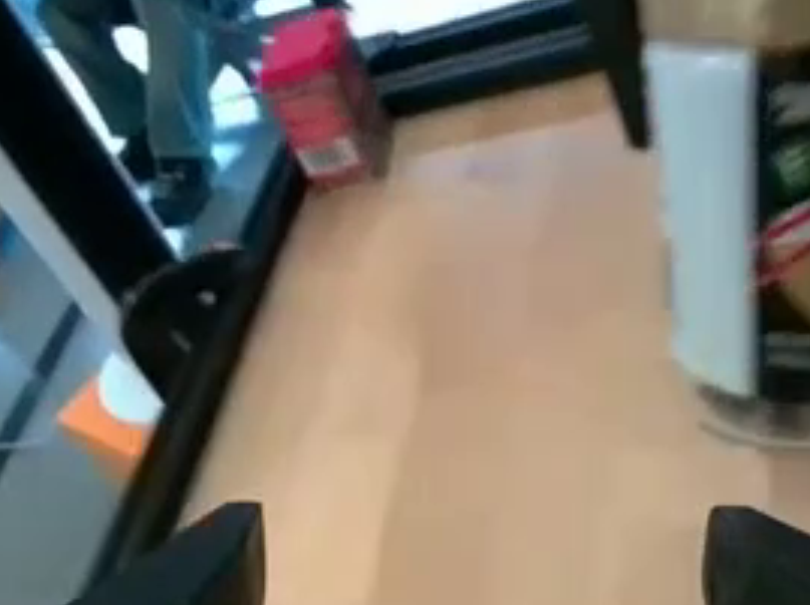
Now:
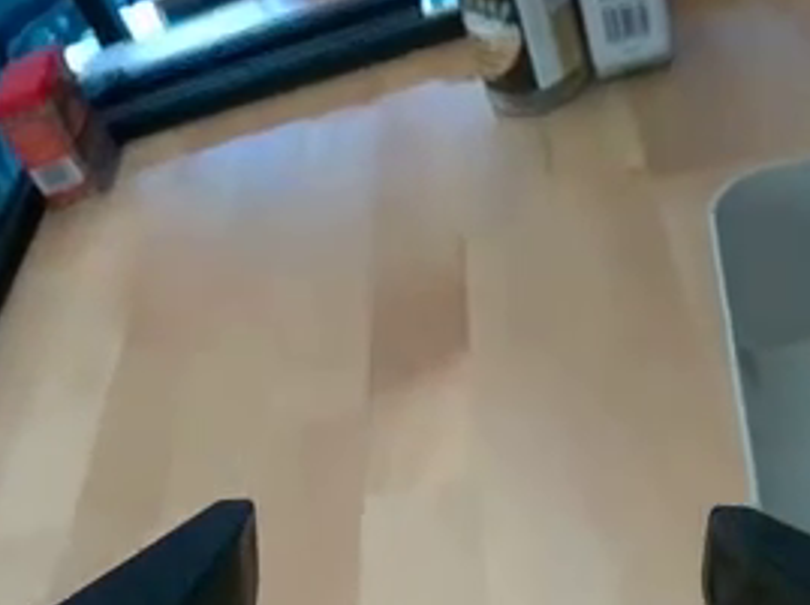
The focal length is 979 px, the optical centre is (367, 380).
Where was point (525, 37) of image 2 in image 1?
out of view
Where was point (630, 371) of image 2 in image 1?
out of view
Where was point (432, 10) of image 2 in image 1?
out of view
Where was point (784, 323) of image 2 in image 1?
out of view
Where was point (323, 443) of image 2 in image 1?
hidden
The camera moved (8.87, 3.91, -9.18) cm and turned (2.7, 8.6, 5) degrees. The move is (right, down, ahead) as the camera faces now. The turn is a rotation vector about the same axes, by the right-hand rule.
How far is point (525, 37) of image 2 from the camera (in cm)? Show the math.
Match in image 1: out of view, so can't triangulate
Estimated depth: about 49.9 cm
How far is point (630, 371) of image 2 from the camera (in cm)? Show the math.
Match in image 1: out of view, so can't triangulate
Estimated depth: about 38.5 cm
